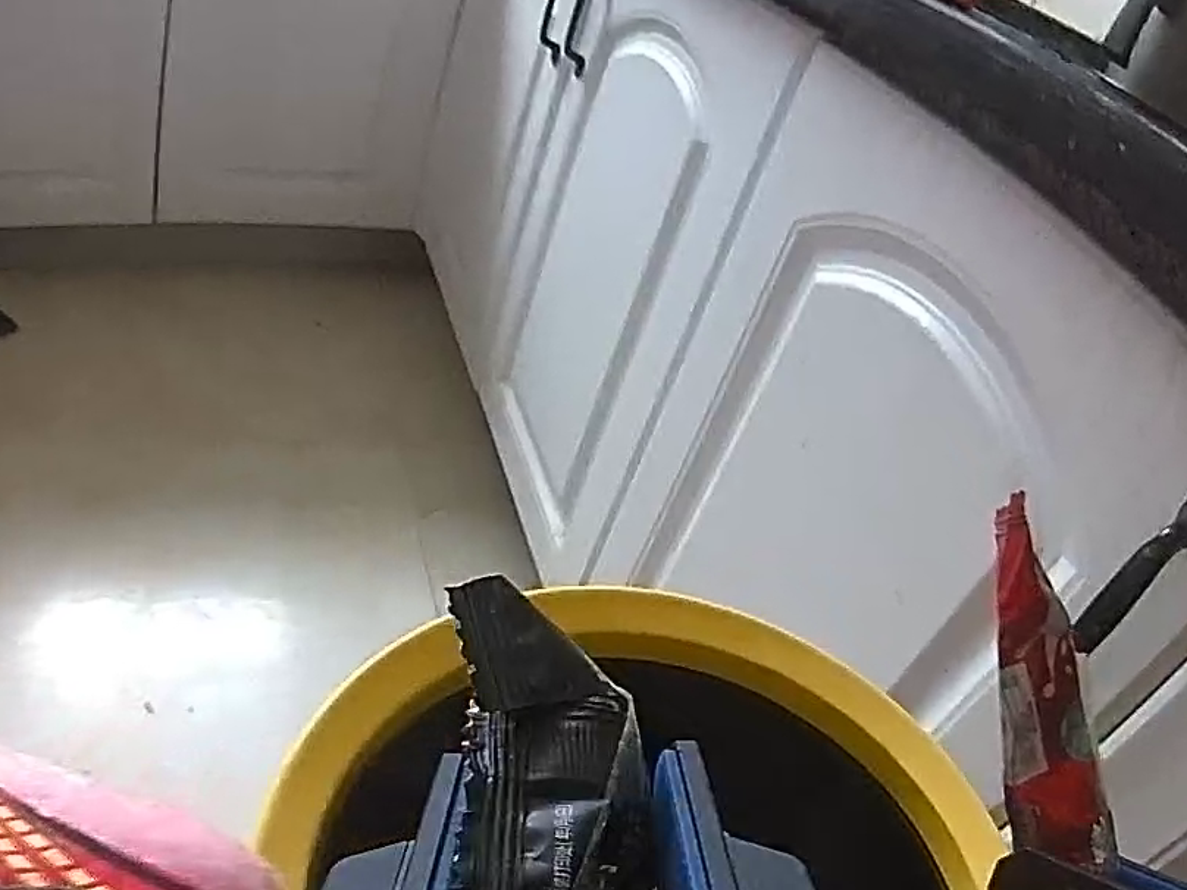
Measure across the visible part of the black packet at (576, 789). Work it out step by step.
Actual size ≈ 2.3 cm
Edge pixels: (467, 793), (647, 788)
Size in the image = √((647 − 467)² + (793 − 788)²) = 180 px
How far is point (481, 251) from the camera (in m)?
1.09
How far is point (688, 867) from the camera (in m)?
0.09
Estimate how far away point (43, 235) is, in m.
1.17
